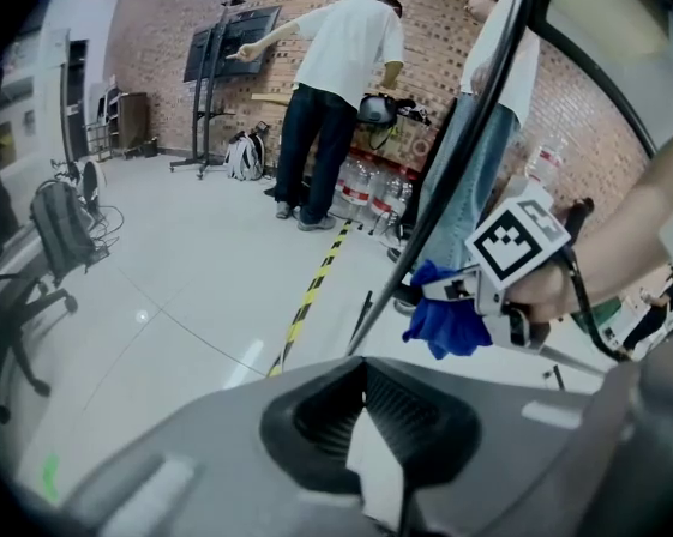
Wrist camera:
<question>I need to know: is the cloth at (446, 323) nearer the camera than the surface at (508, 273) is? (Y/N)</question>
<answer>N</answer>
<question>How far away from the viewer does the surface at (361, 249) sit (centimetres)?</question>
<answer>The camera is 100.2cm from the surface at (361, 249).</answer>
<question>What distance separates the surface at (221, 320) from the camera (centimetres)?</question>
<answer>Approximately 51.8cm.</answer>
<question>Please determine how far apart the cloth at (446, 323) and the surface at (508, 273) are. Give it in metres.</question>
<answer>Somewhere around 0.117m.</answer>
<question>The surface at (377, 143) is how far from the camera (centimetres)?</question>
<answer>Estimated at 95.2cm.</answer>
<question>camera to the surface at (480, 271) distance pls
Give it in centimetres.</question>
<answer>It's roughly 16.2cm from the lens.</answer>
